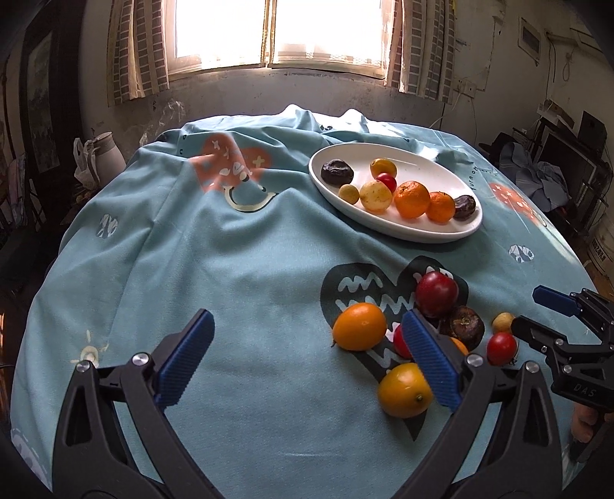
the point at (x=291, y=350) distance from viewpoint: 15.8 cm
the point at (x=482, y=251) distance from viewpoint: 24.2 cm
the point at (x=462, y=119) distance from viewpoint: 96.6 cm
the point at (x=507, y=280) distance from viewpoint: 20.1 cm
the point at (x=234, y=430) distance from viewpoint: 11.1 cm
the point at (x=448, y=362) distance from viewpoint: 6.7 cm
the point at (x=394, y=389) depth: 11.2 cm
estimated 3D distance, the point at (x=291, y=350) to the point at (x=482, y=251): 26.0 cm
